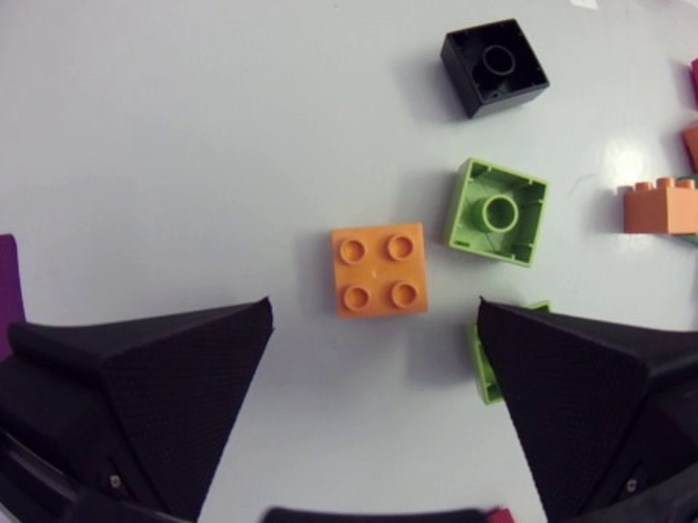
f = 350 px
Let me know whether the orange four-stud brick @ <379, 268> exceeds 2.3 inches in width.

No

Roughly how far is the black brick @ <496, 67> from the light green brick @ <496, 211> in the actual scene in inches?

2.3 inches

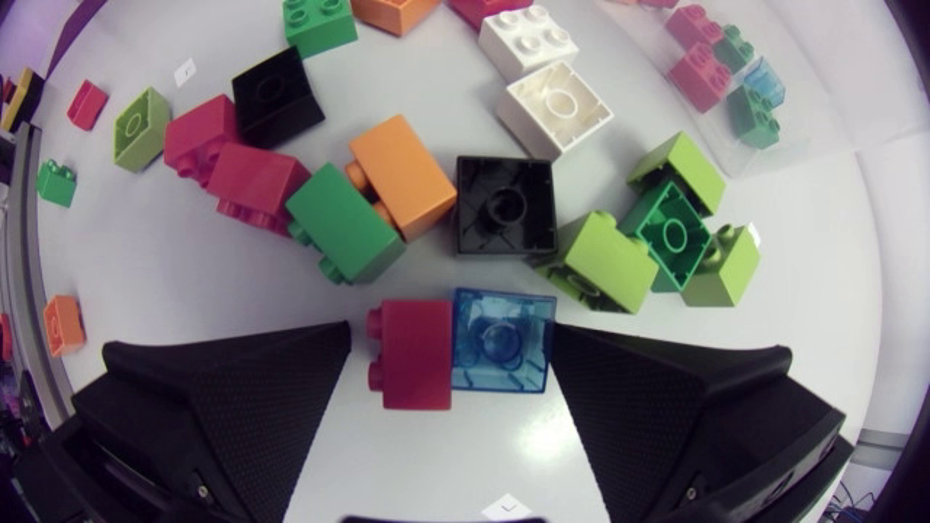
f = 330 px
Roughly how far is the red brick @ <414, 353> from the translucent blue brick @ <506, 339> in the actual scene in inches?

1.1 inches

